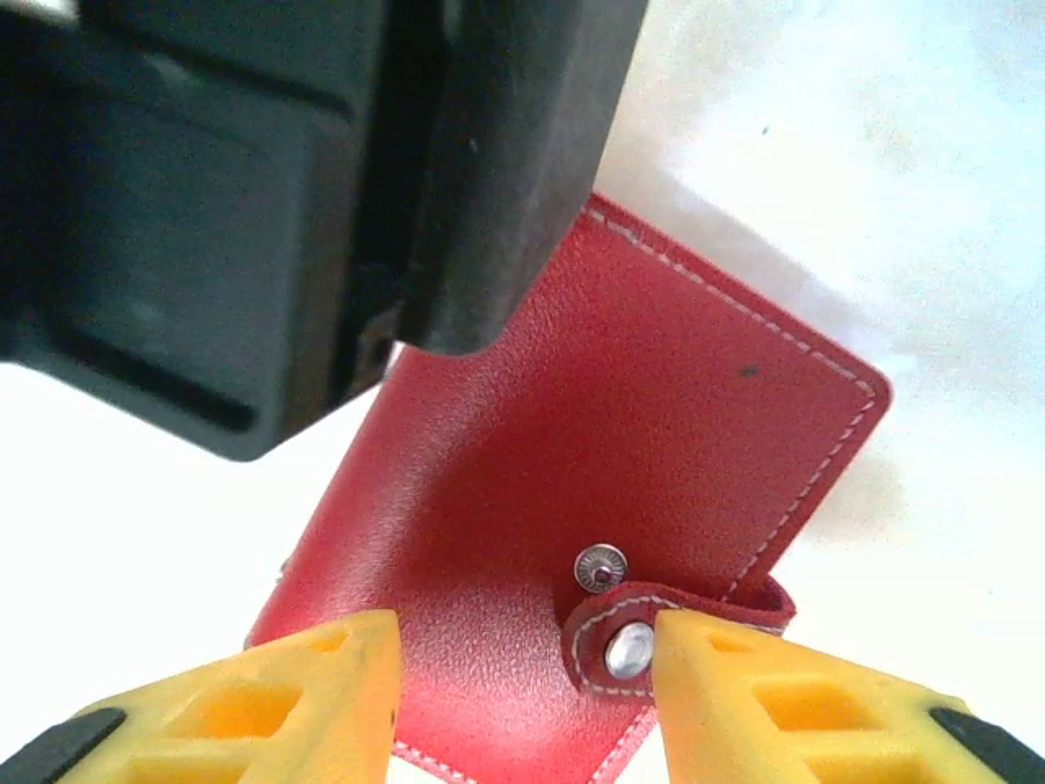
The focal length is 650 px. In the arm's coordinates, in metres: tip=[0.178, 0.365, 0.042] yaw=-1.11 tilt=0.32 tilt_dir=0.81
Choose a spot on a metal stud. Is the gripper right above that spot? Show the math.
Metal stud: at (600, 567)
Going straight down, the gripper lands at: (536, 595)
Error right in the image ≈ 0.011 m
Error up in the image ≈ 0.006 m
Image right, in the arm's axes = (cos(yaw), sin(yaw)) = (cos(-1.11), sin(-1.11)) = (0.445, -0.896)
Image up, in the arm's axes = (-sin(yaw), cos(yaw)) = (0.896, 0.445)
Move = error right × image right + error up × image up = 0.011 × (0.445, -0.896) + 0.006 × (0.896, 0.445) = (0.010, -0.007) m
New position = tip + move = (0.178, 0.365) + (0.010, -0.007) = (0.188, 0.358) m
Distance to move = √(0.010² + (-0.007)²) = 0.012 m
Lined up (within 0.02 m)? 0.012 < 0.02, so yes
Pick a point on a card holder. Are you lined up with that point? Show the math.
Card holder: at (653, 425)
Going straight down, the gripper lands at: (536, 595)
Error right in the image ≈ 0.019 m
Error up in the image ≈ 0.030 m
Image right, in the arm's axes = (cos(yaw), sin(yaw)) = (cos(-1.11), sin(-1.11)) = (0.445, -0.896)
Image up, in the arm's axes = (-sin(yaw), cos(yaw)) = (0.896, 0.445)
Move = error right × image right + error up × image up = 0.019 × (0.445, -0.896) + 0.030 × (0.896, 0.445) = (0.035, -0.004) m
New position = tip + move = (0.178, 0.365) + (0.035, -0.004) = (0.213, 0.361) m
Distance to move = √(0.035² + (-0.004)²) = 0.035 m
Lined up (within 0.02 m)? 0.035 ≥ 0.02, so no
